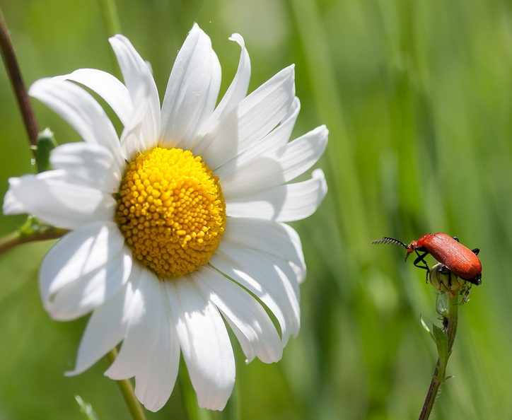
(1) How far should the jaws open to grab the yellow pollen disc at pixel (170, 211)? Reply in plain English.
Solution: Around 1.7 cm, I'd say.
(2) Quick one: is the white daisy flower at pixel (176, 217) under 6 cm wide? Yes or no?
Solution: Yes
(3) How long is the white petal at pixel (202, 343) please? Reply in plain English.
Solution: Roughly 1.7 cm.
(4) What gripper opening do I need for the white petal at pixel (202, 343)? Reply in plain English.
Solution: About 0.6 cm across.
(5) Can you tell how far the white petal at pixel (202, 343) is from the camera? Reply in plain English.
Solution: About 12.5 cm from the camera.
